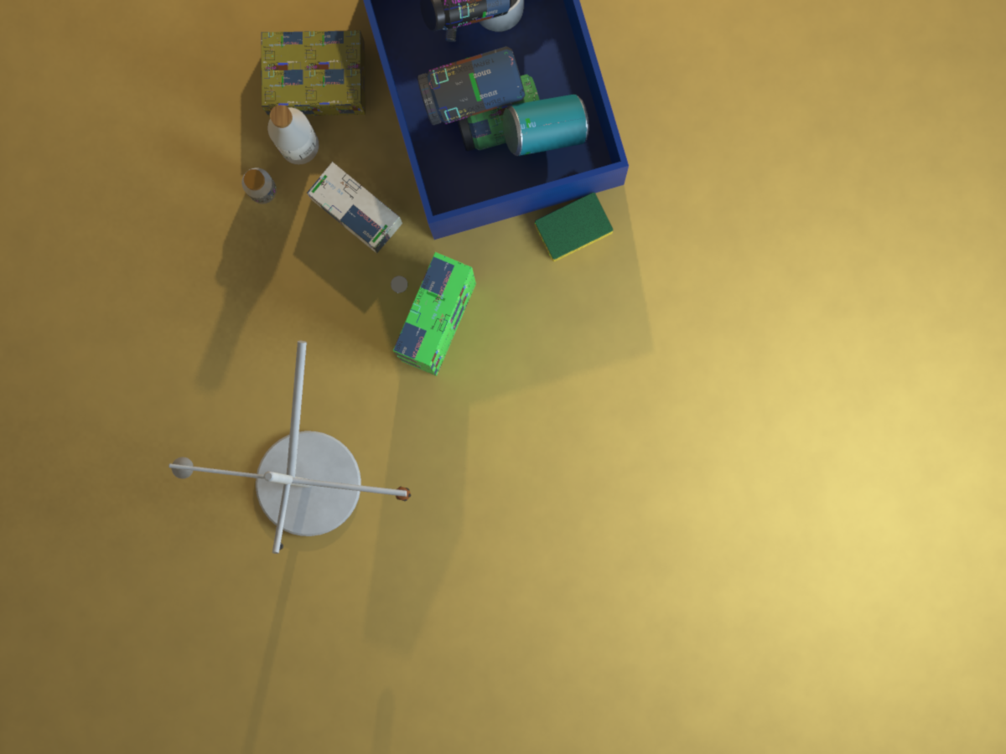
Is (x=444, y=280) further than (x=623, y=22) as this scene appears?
No

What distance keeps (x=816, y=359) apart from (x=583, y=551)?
1.488ft

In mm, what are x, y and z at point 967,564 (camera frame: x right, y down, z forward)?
(693, 280, 3128)

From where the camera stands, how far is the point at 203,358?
316.8 cm

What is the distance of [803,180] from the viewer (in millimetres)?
3172

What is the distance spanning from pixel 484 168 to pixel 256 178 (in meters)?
0.35

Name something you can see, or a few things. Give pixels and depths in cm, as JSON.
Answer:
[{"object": "bottle", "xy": [292, 135], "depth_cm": 302.1}, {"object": "coin", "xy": [399, 284], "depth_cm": 316.9}]

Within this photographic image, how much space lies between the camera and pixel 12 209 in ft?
10.46

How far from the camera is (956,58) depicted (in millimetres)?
3182

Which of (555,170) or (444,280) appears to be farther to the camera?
(555,170)

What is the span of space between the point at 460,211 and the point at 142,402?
580 millimetres

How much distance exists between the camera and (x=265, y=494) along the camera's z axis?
3138 mm

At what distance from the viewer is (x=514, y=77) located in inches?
118.82

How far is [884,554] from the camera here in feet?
10.27

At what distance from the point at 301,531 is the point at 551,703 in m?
0.45

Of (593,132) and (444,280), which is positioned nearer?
(444,280)

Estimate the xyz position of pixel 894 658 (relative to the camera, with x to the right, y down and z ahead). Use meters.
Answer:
(0.584, 0.420, 3.119)

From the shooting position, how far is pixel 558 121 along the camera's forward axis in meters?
3.04
